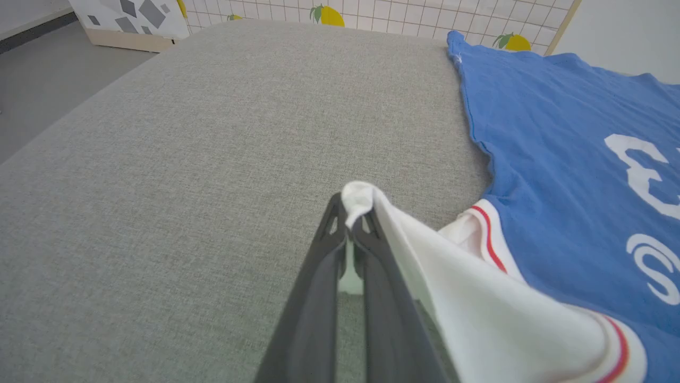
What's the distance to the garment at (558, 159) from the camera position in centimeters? 19.4 cm
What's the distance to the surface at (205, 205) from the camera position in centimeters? 17.7 cm
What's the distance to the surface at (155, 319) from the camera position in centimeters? 13.7 cm
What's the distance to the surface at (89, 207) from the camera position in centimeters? 17.7 cm
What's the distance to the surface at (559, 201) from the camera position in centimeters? 16.4 cm
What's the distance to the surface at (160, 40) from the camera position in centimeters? 106.1 cm
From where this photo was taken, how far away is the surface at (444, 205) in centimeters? 17.7 cm
